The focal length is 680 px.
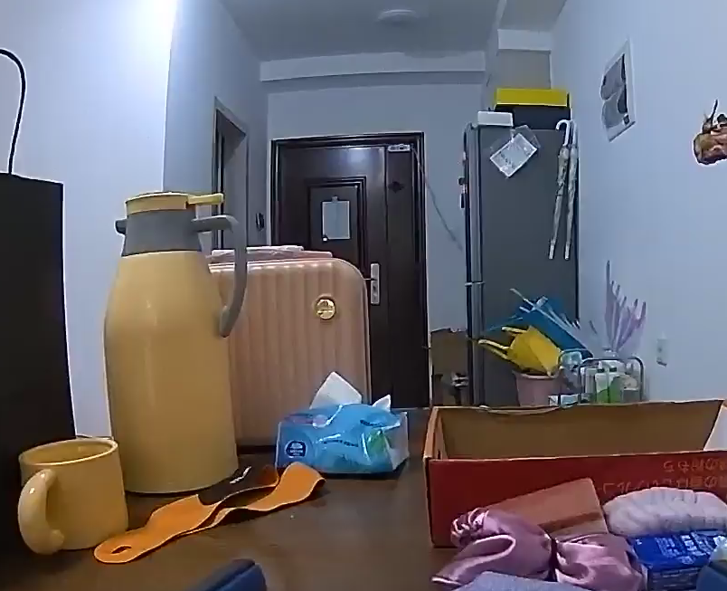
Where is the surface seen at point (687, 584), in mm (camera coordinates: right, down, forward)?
(198, 177, 356)

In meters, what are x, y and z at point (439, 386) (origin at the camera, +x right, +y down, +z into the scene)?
(0.543, 0.651, 4.829)

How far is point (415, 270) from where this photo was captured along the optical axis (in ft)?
17.061

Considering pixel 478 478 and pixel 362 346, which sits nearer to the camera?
pixel 478 478

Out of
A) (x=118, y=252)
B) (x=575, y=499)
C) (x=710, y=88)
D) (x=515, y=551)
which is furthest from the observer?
(x=118, y=252)

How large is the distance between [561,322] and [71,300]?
2.288 m

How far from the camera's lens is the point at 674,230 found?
2028mm

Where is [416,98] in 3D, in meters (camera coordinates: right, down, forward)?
(0.372, -1.557, 5.165)

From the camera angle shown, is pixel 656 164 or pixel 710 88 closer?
pixel 710 88

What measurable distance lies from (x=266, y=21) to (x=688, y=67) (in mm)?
3088

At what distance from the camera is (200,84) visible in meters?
3.570

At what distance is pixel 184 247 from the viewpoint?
2.310 ft

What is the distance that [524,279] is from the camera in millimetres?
3402

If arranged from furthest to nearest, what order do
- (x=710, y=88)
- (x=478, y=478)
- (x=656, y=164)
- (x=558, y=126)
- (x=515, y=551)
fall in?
(x=558, y=126) → (x=656, y=164) → (x=710, y=88) → (x=478, y=478) → (x=515, y=551)

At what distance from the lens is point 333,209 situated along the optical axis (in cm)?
524.9

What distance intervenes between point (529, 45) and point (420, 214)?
1664mm

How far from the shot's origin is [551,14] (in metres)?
3.677

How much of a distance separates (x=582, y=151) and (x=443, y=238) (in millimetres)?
2007

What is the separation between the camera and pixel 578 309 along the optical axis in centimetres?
334.2

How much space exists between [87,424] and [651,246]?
2.619 m

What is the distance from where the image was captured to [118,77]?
9.991ft

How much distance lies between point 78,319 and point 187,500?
2.703 meters

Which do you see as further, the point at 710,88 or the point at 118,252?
the point at 118,252
